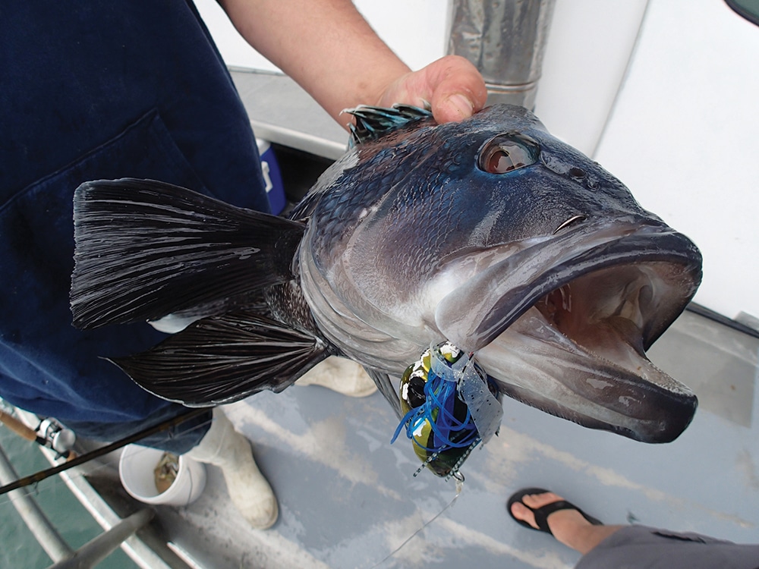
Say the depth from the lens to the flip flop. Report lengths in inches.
39.1 in
